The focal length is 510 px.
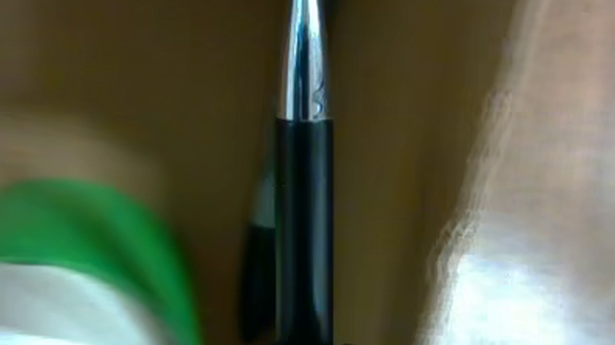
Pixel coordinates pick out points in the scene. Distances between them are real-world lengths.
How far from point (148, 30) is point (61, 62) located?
0.089ft

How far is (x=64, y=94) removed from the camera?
0.502 feet

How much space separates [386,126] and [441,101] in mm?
22

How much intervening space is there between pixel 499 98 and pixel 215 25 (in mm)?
107

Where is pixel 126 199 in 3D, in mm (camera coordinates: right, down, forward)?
(-60, 9, 170)

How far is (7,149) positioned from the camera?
15.5cm

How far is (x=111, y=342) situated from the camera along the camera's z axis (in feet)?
0.359

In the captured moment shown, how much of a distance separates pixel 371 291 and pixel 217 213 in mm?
74

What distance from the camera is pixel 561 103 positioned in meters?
0.197

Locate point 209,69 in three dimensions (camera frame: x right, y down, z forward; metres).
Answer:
(-0.031, -0.032, 0.160)

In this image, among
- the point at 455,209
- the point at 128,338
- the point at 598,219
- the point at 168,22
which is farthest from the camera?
the point at 598,219

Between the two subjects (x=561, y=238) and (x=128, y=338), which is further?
(x=561, y=238)

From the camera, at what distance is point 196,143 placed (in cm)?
16.8

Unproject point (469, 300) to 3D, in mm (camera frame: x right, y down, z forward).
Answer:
(73, 58, 225)

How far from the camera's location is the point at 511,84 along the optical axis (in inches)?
7.44

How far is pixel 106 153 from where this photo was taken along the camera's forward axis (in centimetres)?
16.3

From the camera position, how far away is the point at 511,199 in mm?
209

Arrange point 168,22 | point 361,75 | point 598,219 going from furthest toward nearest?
1. point 598,219
2. point 361,75
3. point 168,22

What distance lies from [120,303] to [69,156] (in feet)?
0.195

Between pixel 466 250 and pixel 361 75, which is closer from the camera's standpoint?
pixel 361 75

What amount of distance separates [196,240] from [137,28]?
0.242 feet

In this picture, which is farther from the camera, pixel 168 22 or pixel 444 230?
pixel 444 230

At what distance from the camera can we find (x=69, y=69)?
0.151 m
